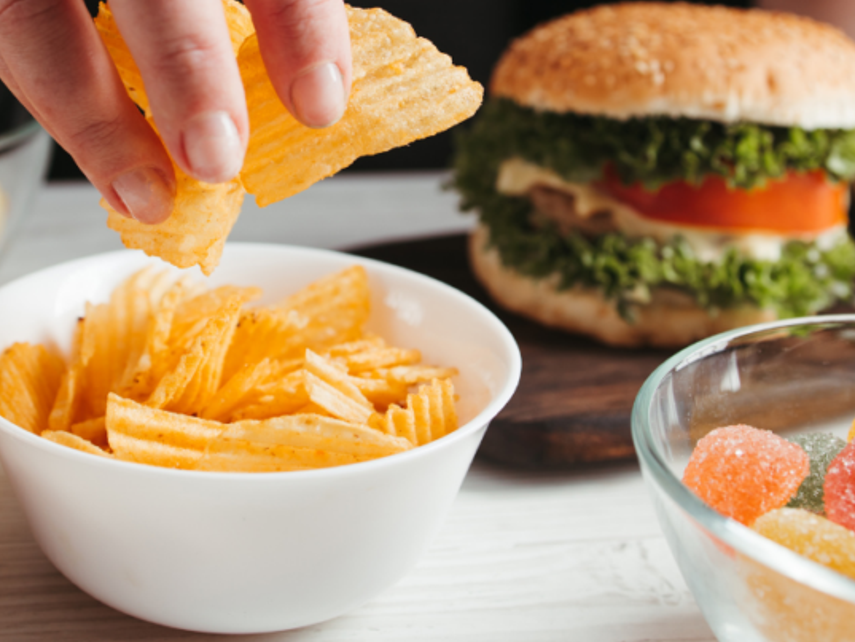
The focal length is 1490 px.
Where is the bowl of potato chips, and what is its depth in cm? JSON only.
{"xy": [231, 424], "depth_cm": 29.3}
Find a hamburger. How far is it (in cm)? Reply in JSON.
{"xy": [669, 169], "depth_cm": 46.2}
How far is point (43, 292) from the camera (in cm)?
34.3
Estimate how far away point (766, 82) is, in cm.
45.3
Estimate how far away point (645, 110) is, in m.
0.452
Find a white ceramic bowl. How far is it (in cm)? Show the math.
Pixel: (236, 513)
Endpoints: (7, 470), (472, 454)
Apparent span = √((472 - 7)² + (470 - 454)²) = 465 px
Real span ≈ 9.0 cm
Distance = focal length · real span / apparent span = 1490 · 9.0 / 465 = 28.8 cm
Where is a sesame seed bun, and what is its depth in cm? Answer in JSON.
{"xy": [691, 64], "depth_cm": 45.4}
